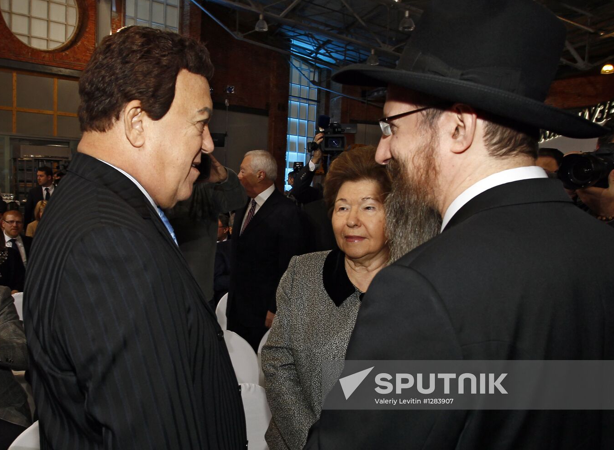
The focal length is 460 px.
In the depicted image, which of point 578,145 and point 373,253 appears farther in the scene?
point 578,145

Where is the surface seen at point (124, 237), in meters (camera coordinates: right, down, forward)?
(-0.40, 0.03, 1.01)

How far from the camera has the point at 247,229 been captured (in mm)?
4039

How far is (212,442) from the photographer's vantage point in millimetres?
1157

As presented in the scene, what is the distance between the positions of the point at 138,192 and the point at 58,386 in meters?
0.50

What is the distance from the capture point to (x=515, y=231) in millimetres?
855

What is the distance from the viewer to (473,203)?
0.94 meters

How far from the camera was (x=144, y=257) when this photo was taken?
103 centimetres

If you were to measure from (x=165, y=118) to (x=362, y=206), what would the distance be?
109 centimetres

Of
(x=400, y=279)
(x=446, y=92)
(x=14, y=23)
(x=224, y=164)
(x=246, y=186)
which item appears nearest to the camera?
(x=400, y=279)

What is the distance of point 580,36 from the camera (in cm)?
1190

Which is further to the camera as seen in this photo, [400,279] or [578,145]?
[578,145]

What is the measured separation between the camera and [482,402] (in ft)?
2.62

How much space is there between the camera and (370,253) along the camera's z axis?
204 cm

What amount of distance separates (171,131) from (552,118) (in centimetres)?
97

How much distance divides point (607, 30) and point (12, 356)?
42.9 feet

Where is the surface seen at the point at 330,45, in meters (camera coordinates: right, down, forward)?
(0.85, -6.51, 16.64)

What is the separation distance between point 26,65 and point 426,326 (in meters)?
13.1

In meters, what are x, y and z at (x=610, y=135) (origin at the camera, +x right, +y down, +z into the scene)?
(1.63, -0.48, 2.46)

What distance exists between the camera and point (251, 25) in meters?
15.4

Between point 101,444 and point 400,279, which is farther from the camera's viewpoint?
point 101,444

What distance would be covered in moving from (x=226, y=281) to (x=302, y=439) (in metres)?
3.61

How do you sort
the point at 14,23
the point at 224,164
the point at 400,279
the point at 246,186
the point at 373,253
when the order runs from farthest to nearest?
the point at 224,164, the point at 14,23, the point at 246,186, the point at 373,253, the point at 400,279
